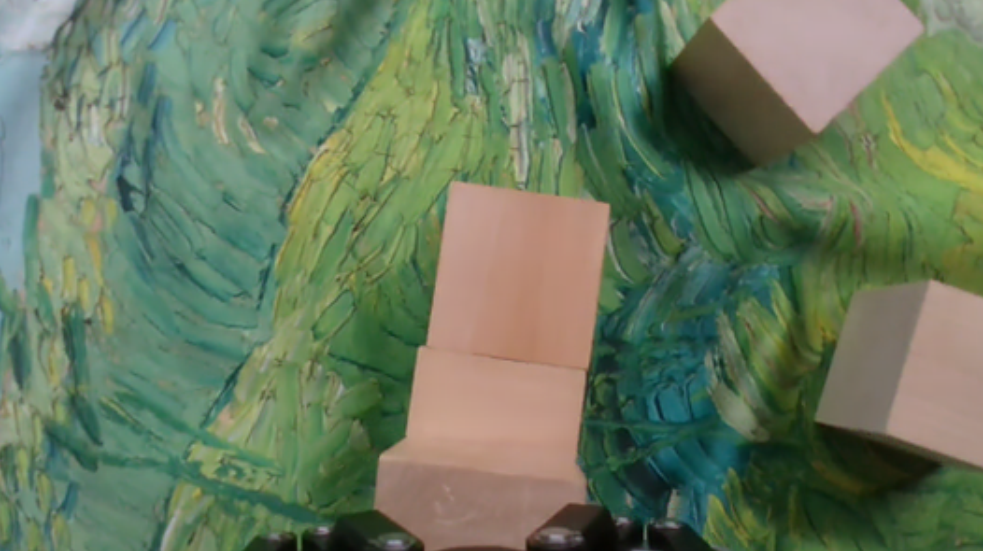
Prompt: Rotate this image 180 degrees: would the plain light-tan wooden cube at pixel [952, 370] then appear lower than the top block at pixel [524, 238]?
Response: no

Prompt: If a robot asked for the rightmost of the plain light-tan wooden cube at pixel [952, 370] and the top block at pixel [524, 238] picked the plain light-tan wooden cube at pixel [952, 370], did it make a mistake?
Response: no

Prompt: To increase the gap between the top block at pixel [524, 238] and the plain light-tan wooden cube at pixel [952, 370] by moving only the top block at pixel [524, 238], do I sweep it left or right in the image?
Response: left

